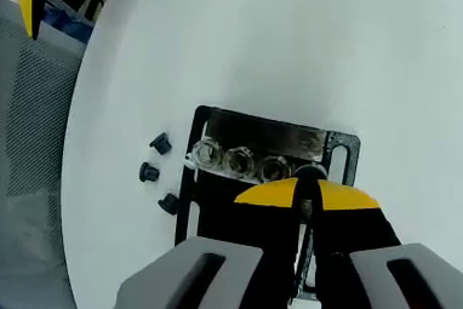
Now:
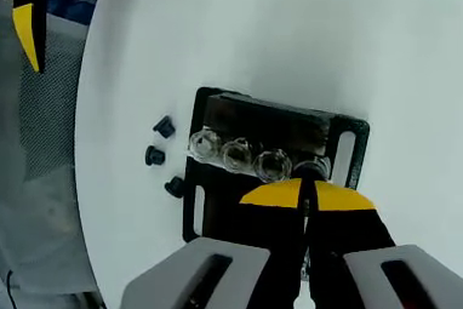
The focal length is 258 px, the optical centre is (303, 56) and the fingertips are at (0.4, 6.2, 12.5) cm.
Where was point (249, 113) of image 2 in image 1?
[250, 123]
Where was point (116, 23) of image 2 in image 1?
[114, 39]
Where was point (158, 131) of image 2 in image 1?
[154, 147]
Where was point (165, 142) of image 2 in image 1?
[160, 158]
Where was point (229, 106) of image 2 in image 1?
[231, 117]
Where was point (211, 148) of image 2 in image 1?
[212, 155]
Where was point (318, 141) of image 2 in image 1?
[315, 148]
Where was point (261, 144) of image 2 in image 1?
[263, 150]
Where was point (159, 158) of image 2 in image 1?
[153, 174]
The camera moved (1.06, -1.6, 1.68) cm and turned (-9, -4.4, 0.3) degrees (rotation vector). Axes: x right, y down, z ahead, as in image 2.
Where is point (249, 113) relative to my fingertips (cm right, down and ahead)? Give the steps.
In image 1: (250, 123)
Lens distortion: small
Corrected for the turn = (250, 123) rotated by (9, 4.4, -0.3) degrees = (272, 81)
Shift in y = 81 - 113 = -32 px
Pixels from centre = 81 - 56 = 25 px
Depth = (focal length · move down - pixels from centre · move ahead) / shift = (258 · (-1.6) - 25 · 1.68) / (-32) = (-412.8 - 42) / (-32) = -454.8 / (-32) = 14.2 cm
Right of the camera = (x - centre x) · depth / focal length = (249 - 303) · 14.2 / 258 = -3.0 cm
Down from the camera = (y - centre y) · depth / focal length = (113 - 56) · 14.2 / 258 = 3.1 cm
Offset = (right, down, depth) - fingertips = (-3.0, 3.1, 14.2) - (0.4, 6.2, 12.5) = (-3.4, -3.1, 1.7) cm
If I closed now, would that point be between the fingertips? no
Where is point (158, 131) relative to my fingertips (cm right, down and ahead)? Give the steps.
In image 1: (154, 147)
Lens distortion: too large to triangulate
Depth ≈ 18.2 cm
Right of the camera ≈ -12.0 cm
Down from the camera ≈ 6.2 cm
Offset = (right, down, depth) - fingertips = (-12.0, 6.2, 18.2) - (0.4, 6.2, 12.5) = (-12.4, 0.0, 5.7) cm
If I closed now, would that point be between the fingertips? no
